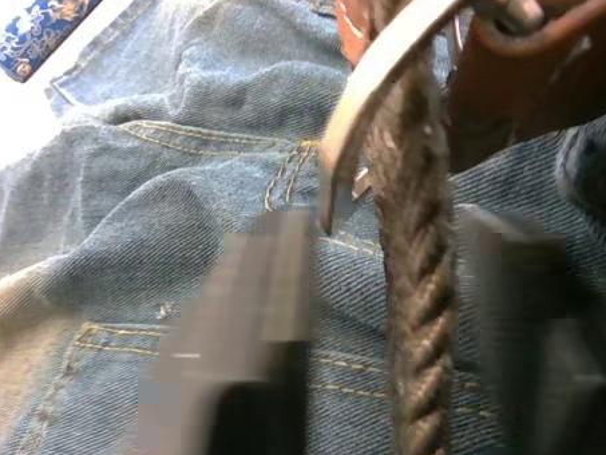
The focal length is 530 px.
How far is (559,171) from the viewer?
0.11 metres

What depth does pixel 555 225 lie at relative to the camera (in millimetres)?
113

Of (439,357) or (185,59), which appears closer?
(439,357)

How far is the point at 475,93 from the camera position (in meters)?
0.07

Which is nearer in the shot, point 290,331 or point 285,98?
point 290,331

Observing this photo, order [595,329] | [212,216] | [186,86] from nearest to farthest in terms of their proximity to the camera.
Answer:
1. [595,329]
2. [212,216]
3. [186,86]

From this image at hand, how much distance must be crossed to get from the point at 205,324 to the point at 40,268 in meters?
0.16

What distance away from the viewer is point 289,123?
7.43 inches

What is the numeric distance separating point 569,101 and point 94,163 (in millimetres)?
205

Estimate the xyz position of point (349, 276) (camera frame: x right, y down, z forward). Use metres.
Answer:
(0.012, 0.012, 0.135)

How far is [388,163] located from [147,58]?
29.8cm

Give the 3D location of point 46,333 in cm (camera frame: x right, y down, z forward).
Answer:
(-9.5, 3.9, 20.4)

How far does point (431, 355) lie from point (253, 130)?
0.479 feet

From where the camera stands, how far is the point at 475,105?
69 millimetres

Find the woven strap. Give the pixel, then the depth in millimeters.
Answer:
(414,399), 68 millimeters

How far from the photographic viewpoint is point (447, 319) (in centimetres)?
6.6

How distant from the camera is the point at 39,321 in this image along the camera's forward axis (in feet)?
0.68

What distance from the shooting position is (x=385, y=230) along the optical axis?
7.1 centimetres
